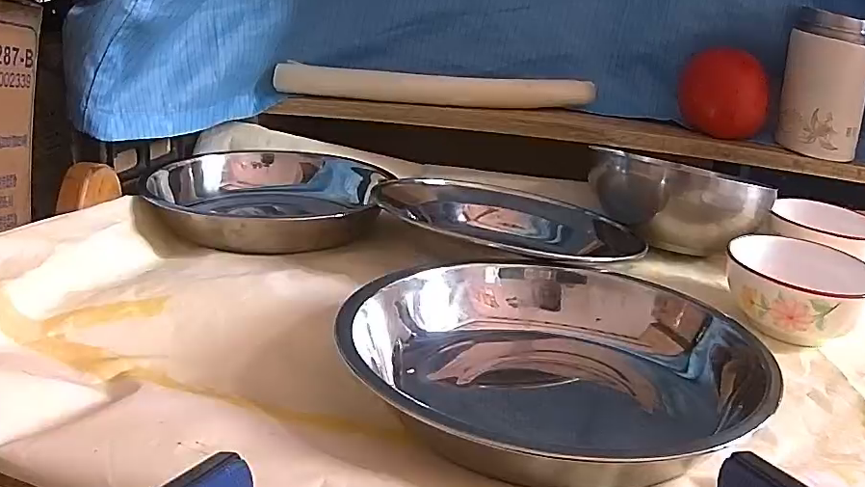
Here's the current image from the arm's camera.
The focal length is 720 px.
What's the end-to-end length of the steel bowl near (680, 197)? 10.8 cm
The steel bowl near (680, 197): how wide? 5.3 cm
